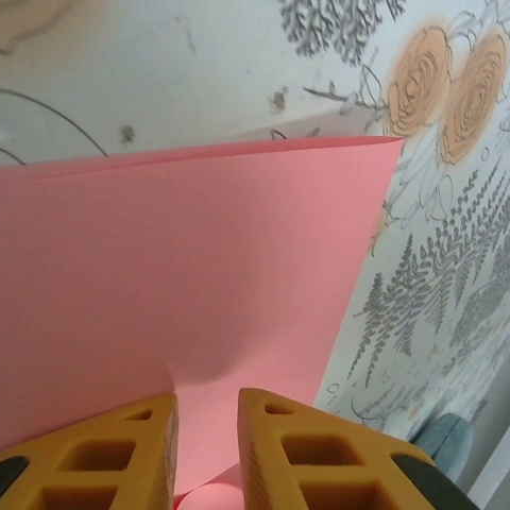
How far off is the sheet near (141, 288) from whoever took this picture? -> 7.2cm.
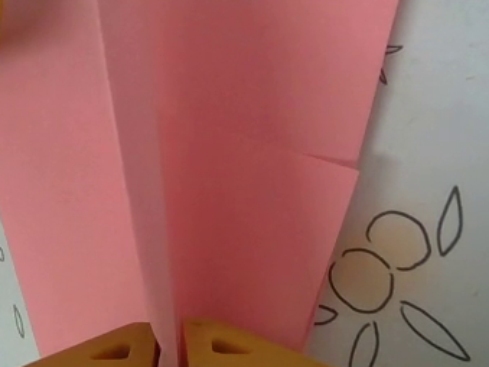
How far off is the paper near (238, 44) from whoever took this picture? -> 9.9cm.
